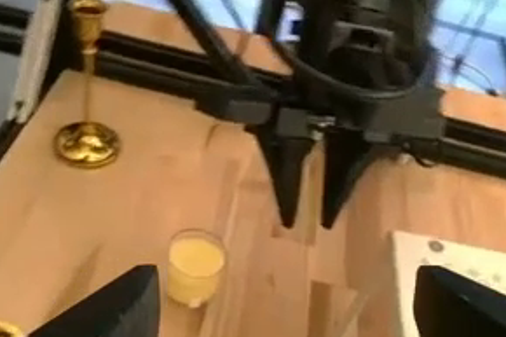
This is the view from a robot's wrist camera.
> Would a robot be mistaken if it reported that the brass candlestick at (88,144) appears left of the cup in the camera image?
No
> Suppose I mirror this picture across its horizontal axis. Would the brass candlestick then appear on the left or right?
Left
> If you index the photo as a matrix with rows counted from the top, does the brass candlestick sit in an earlier row than the cup?
Yes
